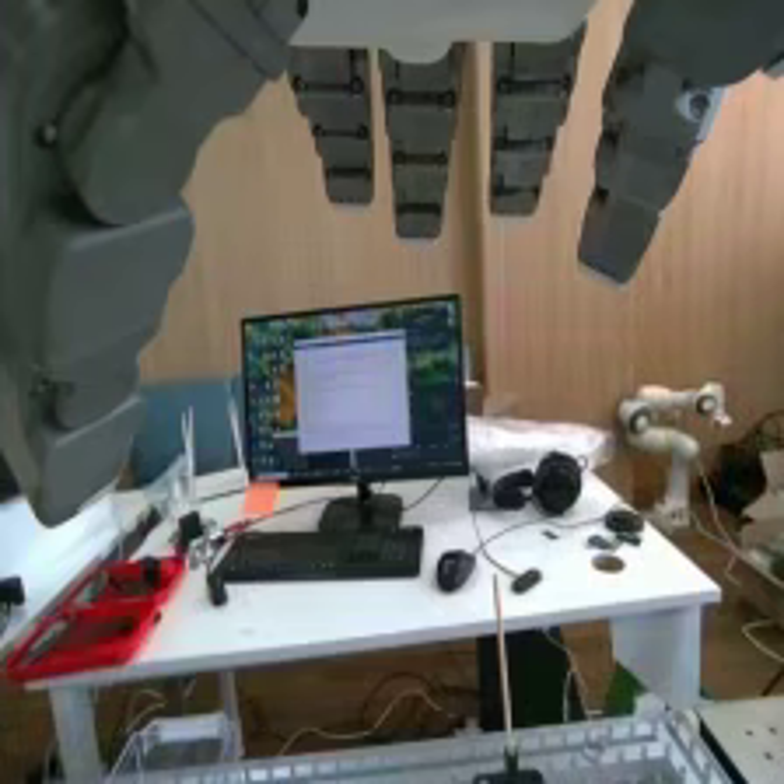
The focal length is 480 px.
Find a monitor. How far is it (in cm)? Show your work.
Location: (362, 397)
Edges: (245, 421), (462, 406)
Span in the image = √((462 − 245)² + (421 − 406)²) = 218 px
Real span ≈ 53.9 cm
Depth = focal length × real span ÷ span in the image = 480 × 53.9 ÷ 218 = 118.7 cm
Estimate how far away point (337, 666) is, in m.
1.973
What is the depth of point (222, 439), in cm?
247.0
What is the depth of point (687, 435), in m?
2.577
